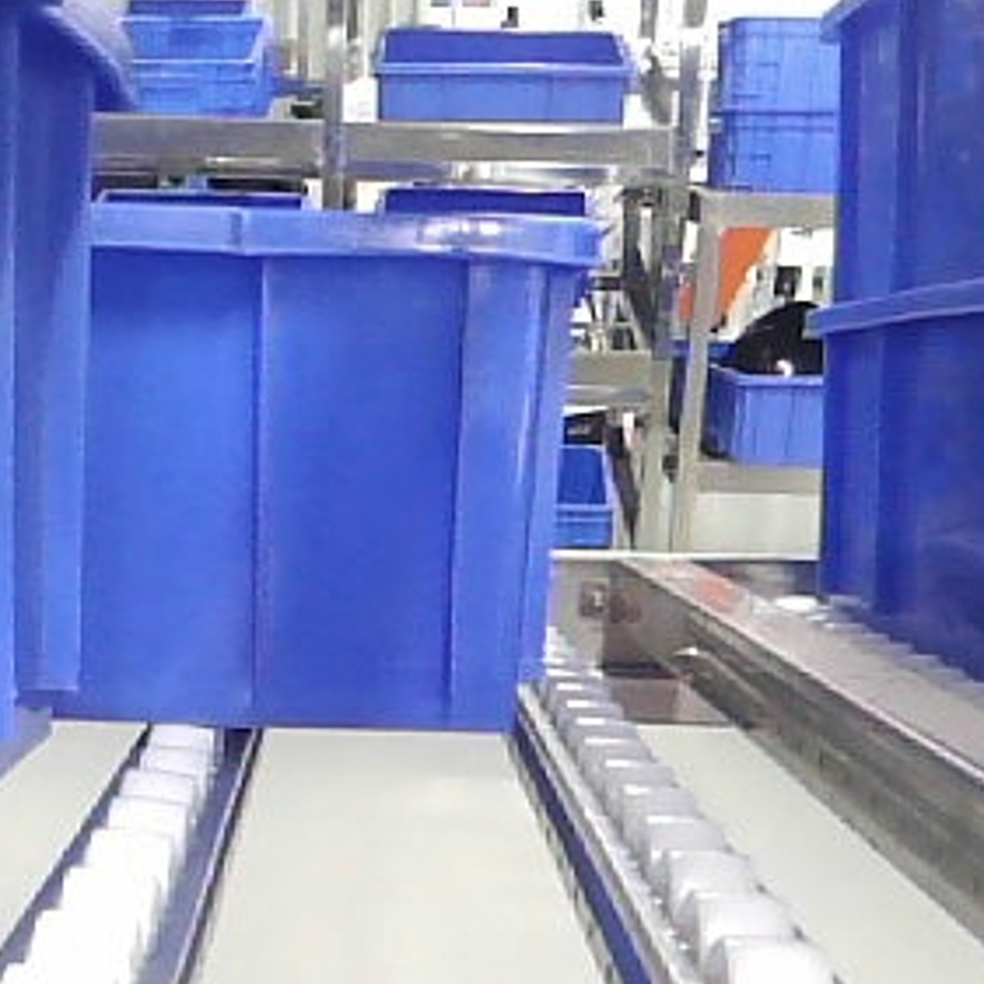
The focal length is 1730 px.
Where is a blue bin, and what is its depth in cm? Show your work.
Position in the image: (327, 393)
Edges: (318, 723), (347, 216)
Apparent size = √((347 - 318)² + (723 - 216)²) = 508 px
True size ≈ 17.1 cm
Distance = focal length · true size / apparent size = 1730 · 17.1 / 508 = 58.2 cm
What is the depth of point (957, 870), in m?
0.571
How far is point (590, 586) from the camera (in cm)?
99.5
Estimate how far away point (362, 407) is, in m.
0.578
